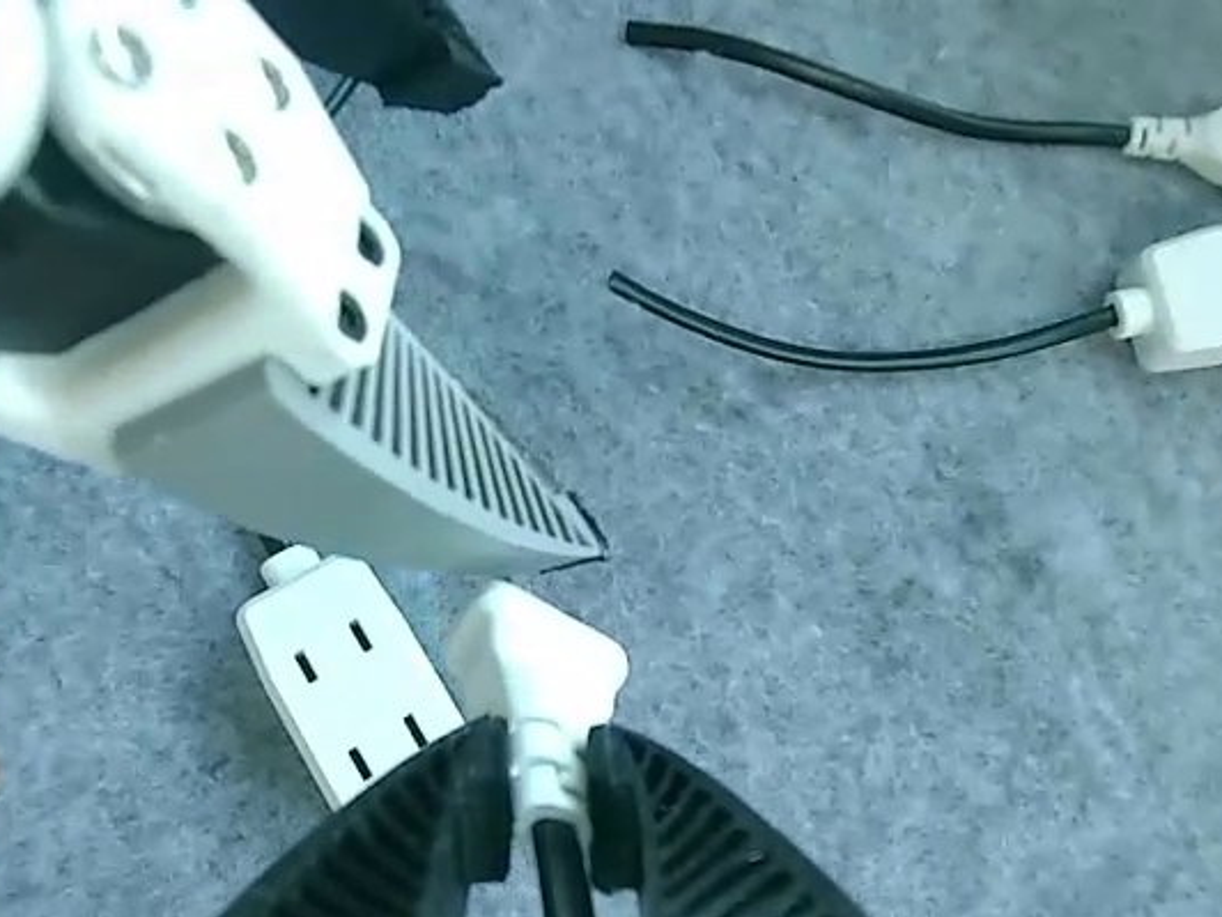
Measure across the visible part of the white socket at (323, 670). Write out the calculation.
Real size ≈ 2.8 cm
Edge pixels: (272, 702), (404, 623)
Size in the image = √((404 − 272)² + (702 − 623)²) = 154 px
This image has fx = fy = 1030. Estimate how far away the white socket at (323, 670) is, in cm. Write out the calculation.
Depth = focal length × real size / size in the image = 1030 × 2.8 / 154 = 18.7 cm
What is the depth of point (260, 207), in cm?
9.2
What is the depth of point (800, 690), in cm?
22.8
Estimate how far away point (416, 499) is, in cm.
12.3
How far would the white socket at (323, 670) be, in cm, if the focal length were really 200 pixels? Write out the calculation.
Depth = focal length × real size / size in the image = 200 × 2.8 / 154 = 3.6 cm
